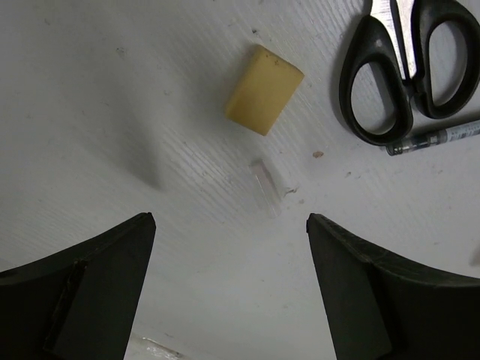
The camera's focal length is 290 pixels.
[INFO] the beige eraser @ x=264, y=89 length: 1.2 inches
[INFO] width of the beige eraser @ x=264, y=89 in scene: 0.9 inches
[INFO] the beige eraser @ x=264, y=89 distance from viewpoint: 4.9 inches
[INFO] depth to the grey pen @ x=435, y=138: 5.9 inches
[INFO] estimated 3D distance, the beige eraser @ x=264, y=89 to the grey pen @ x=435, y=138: 3.8 inches
